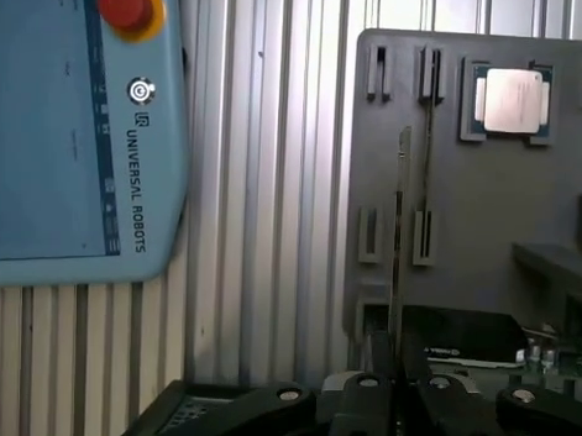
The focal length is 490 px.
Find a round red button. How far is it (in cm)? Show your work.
Location: (125, 5)
Opposite edges: (98, 4), (151, 4)
Size in pixels = 151 − 98 = 53 px
True size ≈ 2.9 cm
Depth = focal length × true size ÷ size in pixels = 490 × 2.9 ÷ 53 = 26.8 cm
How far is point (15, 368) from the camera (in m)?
0.352
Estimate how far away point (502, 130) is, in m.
0.323
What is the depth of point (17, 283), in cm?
31.9
